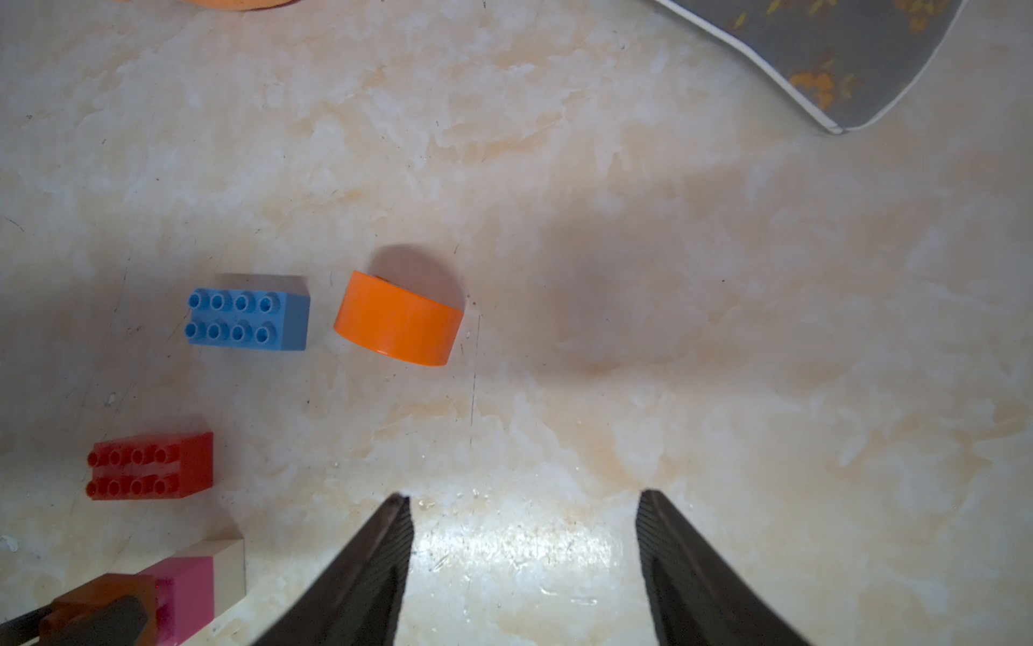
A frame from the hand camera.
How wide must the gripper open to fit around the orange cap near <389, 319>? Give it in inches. Close to 1.3 inches.
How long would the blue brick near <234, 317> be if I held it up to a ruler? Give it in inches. I make the blue brick near <234, 317> about 2.7 inches.
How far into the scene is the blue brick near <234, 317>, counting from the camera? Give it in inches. That's 8.4 inches.
